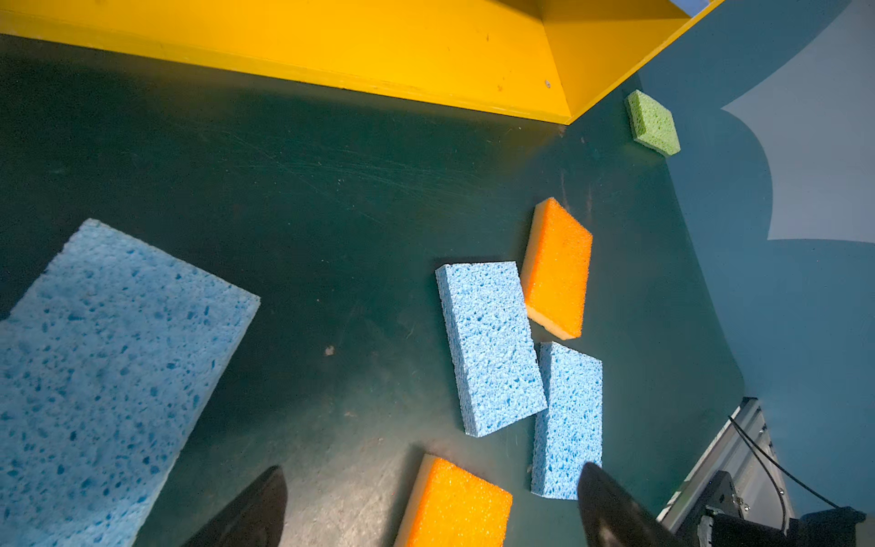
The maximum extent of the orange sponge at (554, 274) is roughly one hundred sixteen millimetres.
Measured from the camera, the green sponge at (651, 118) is four hundred seventy-five millimetres away.
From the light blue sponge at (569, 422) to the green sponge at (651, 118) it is four hundred seventy-two millimetres.
